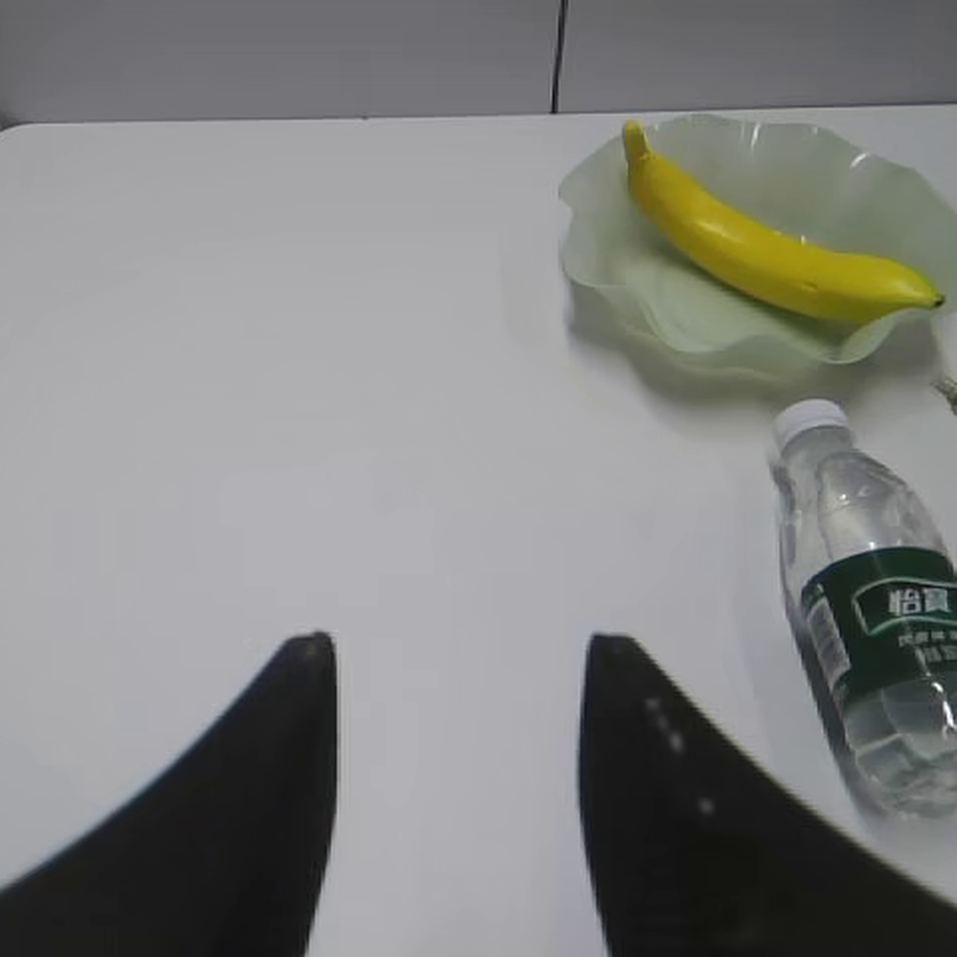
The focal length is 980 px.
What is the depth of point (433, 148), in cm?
66.8
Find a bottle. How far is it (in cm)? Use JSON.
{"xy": [942, 738], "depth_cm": 32.0}
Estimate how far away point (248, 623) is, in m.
0.41
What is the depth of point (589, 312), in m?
0.55
